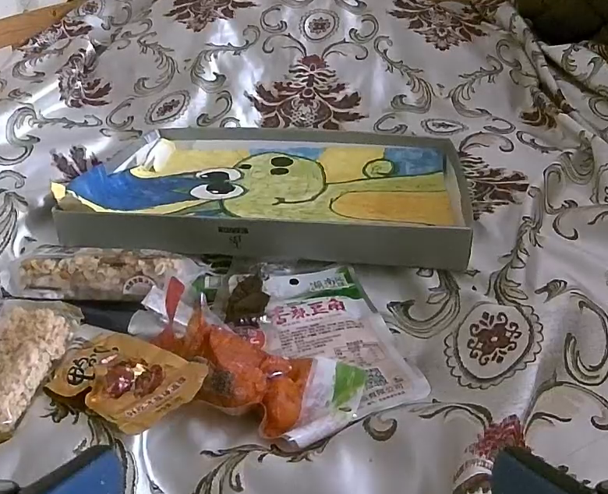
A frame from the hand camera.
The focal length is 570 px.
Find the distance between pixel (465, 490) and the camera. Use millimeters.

248 millimeters

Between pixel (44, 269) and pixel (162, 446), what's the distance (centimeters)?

17.5 centimeters

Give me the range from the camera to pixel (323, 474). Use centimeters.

27.4 centimeters

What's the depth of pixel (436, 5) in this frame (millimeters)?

942 millimeters

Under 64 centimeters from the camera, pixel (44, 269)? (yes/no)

yes

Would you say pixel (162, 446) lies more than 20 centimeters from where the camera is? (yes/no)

yes

